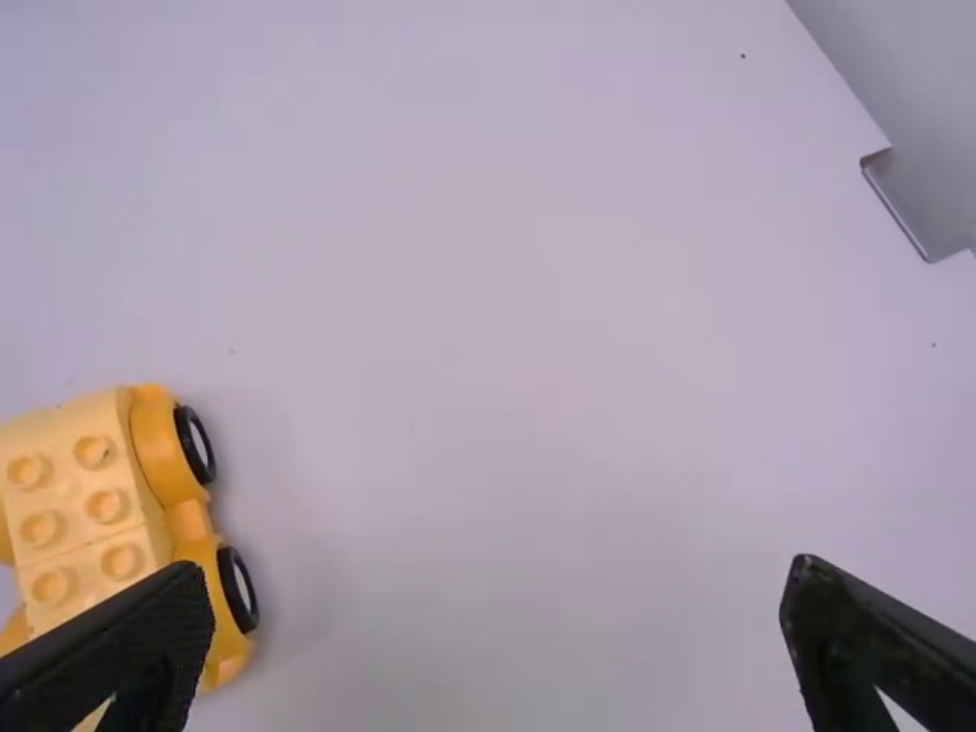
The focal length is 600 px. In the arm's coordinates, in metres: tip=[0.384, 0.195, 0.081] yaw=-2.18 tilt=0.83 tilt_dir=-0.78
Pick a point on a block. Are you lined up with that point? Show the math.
Block: at (72, 484)
Spot straight below the gripper: (432, 597)
Offset right in the image ≈ -0.102 m
Offset up in the image ≈ 0.029 m
Image right, in the arm's axes = (cos(yaw), sin(yaw)) = (cos(-2.18), sin(-2.18)) = (-0.572, -0.820)
Image up, in the arm's axes = (-sin(yaw), cos(yaw)) = (0.820, -0.572)
Move = offset right * image right + offset up * image up = -0.102 * (-0.572, -0.820) + 0.029 * (0.820, -0.572) = (0.082, 0.067) m
Target = tip + move = (0.384, 0.195) + (0.082, 0.067) = (0.466, 0.262) m
Distance to move = sqrt(0.082^2 + 0.067^2) = 0.106 m
Lined up (within 0.02 m)? 0.106 >= 0.02, so no
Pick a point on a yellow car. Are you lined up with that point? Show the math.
Yellow car: at (107, 471)
Spot straight below the gripper: (432, 597)
Offset right in the image ≈ -0.094 m
Offset up in the image ≈ 0.032 m
Image right, in the arm's axes = (cos(yaw), sin(yaw)) = (cos(-2.18), sin(-2.18)) = (-0.572, -0.820)
Image up, in the arm's axes = (-sin(yaw), cos(yaw)) = (0.820, -0.572)
Move = offset right * image right + offset up * image up = -0.094 * (-0.572, -0.820) + 0.032 * (0.820, -0.572) = (0.080, 0.059) m
Target = tip + move = (0.384, 0.195) + (0.080, 0.059) = (0.464, 0.254) m
Distance to move = sqrt(0.080^2 + 0.059^2) = 0.099 m
Lined up (within 0.02 m)? 0.099 >= 0.02, so no
